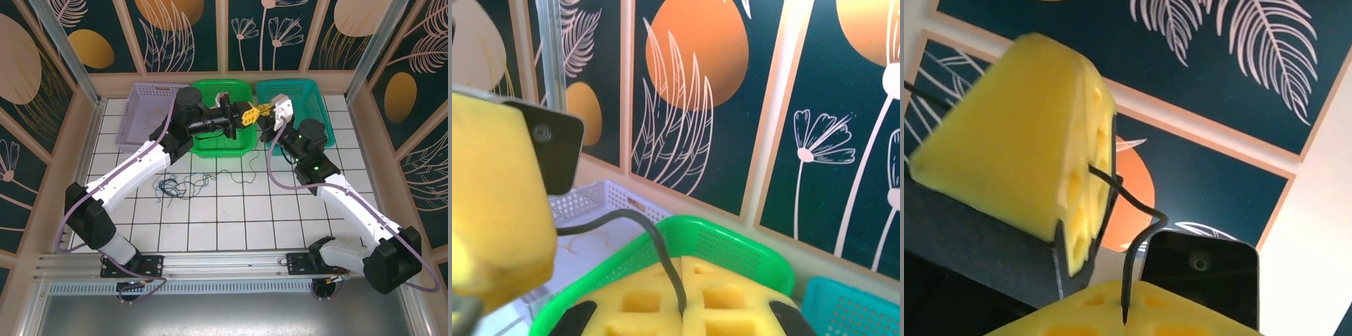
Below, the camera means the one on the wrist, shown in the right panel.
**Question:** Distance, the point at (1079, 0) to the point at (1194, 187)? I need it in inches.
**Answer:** roughly 13.5 in

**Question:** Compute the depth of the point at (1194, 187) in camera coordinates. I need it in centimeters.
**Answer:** roughly 64.6 cm

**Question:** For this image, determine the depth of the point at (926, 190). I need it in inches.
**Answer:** roughly 3.3 in

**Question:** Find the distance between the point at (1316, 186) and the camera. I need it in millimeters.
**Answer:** roughly 662 mm

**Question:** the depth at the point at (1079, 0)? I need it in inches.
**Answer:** roughly 22.5 in

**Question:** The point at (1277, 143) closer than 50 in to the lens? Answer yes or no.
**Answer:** yes

